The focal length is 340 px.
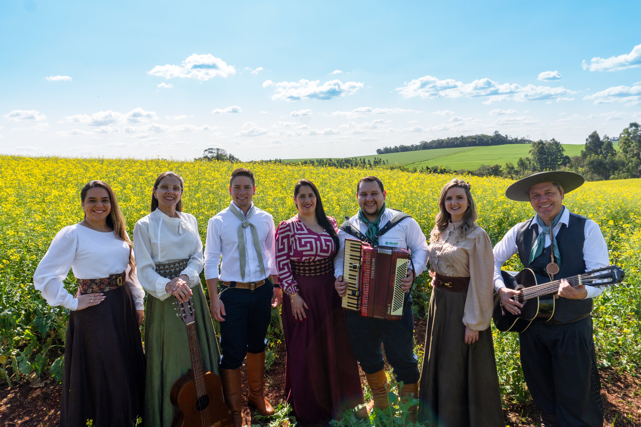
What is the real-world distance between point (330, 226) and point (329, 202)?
4860mm

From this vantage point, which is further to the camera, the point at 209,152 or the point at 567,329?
the point at 209,152

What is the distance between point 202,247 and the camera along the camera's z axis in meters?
3.46

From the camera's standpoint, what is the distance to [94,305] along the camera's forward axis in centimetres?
294

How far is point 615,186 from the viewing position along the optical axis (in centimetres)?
2111

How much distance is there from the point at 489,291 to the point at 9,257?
5.97 m

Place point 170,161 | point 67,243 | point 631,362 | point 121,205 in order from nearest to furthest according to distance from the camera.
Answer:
point 67,243 < point 631,362 < point 121,205 < point 170,161

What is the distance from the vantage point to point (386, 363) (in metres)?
4.91

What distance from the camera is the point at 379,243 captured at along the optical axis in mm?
3307

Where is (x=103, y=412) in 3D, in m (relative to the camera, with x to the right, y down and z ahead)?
(-1.92, 1.77, 2.99)

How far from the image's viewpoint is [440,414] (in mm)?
3078

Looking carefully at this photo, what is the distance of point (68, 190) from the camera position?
339 inches

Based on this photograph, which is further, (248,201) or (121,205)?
(121,205)

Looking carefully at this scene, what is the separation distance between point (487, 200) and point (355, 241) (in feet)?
27.2

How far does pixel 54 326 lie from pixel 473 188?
12645mm

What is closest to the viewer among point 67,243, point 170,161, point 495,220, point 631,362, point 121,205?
point 67,243

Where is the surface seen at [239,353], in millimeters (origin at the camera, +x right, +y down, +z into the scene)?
(-834, 1440, 3453)

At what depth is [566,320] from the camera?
9.46 ft

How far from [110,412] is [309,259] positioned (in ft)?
7.32

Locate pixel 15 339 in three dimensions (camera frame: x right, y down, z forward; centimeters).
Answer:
(-370, 153, 409)

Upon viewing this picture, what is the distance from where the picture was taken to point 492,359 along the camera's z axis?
3002 mm

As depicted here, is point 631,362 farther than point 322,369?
Yes

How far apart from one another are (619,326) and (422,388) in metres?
2.94
